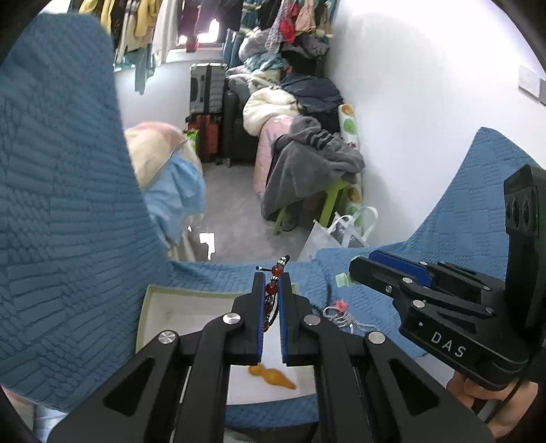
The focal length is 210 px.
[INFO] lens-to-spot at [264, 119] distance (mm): 1102
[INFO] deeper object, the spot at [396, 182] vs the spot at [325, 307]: spot at [396, 182]
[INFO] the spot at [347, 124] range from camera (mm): 988
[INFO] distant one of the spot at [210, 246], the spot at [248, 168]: spot at [248, 168]
